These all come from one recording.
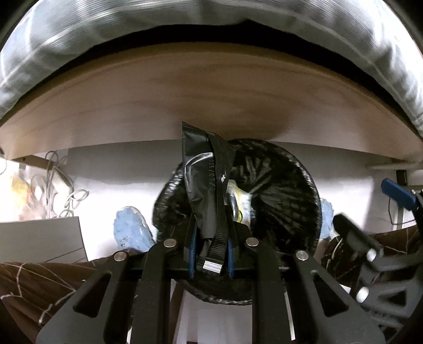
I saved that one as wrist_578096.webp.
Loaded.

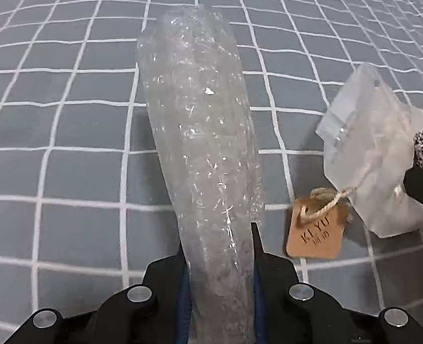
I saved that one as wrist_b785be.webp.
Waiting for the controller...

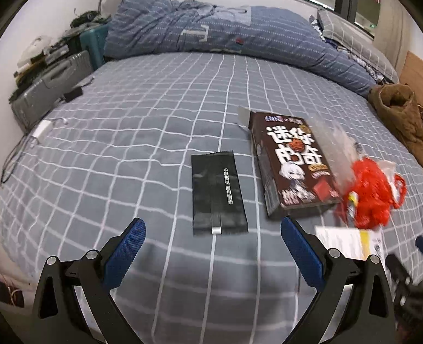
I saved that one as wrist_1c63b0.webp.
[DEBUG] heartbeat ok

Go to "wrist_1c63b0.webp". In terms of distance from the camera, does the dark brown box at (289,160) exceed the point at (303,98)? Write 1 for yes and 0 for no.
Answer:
0
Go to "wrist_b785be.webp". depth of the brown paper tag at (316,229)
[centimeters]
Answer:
The brown paper tag at (316,229) sits about 16.6cm away.
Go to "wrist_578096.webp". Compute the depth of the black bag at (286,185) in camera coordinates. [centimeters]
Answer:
About 29.6cm from the camera.
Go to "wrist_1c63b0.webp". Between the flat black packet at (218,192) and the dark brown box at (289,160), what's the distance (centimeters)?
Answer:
Close to 9.3cm.
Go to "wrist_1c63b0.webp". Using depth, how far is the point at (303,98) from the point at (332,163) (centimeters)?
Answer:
Estimated: 31.7cm.
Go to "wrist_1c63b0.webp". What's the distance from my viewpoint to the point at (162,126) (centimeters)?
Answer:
Approximately 27.5cm.
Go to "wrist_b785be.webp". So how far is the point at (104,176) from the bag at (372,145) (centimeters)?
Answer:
The distance is about 14.9cm.
